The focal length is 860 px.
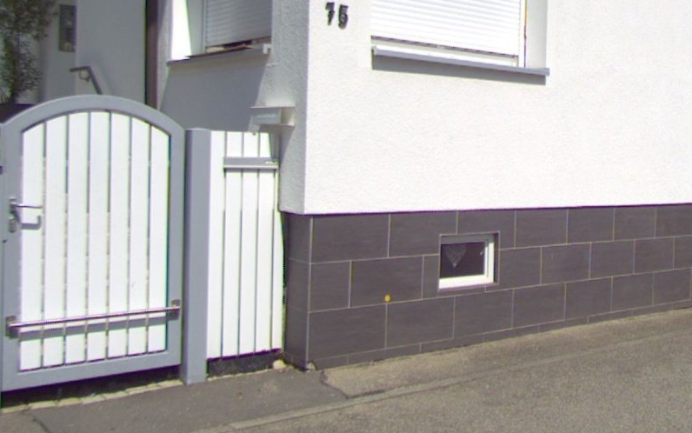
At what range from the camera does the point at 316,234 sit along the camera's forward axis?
18.2 feet

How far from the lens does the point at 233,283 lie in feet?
18.3

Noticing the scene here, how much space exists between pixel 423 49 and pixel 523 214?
144 cm

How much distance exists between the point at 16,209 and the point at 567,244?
398 centimetres

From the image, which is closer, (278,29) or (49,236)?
(49,236)

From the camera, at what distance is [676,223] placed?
763 cm

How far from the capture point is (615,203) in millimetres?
7071

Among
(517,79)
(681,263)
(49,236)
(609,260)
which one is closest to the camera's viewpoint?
(49,236)

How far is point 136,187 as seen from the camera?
524 cm

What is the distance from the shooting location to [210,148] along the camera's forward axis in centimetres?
537

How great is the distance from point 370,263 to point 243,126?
131 cm

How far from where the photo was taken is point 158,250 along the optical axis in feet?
17.6

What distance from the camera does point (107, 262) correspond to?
17.0 feet

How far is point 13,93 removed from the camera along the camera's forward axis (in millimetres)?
10027

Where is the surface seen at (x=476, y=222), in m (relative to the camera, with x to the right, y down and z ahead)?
(0.96, 0.04, 6.26)

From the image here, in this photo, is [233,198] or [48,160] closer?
[48,160]

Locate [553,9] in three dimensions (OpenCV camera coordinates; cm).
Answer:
(162, -156, 655)

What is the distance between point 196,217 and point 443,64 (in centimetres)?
198

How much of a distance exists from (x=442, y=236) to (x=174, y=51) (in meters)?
2.72

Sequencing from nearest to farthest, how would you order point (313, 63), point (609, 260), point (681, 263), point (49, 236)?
1. point (49, 236)
2. point (313, 63)
3. point (609, 260)
4. point (681, 263)

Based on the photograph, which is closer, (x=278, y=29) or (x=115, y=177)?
(x=115, y=177)

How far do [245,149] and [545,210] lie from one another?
2.48 metres

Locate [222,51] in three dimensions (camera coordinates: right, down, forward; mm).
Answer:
(-855, -1131, 6308)
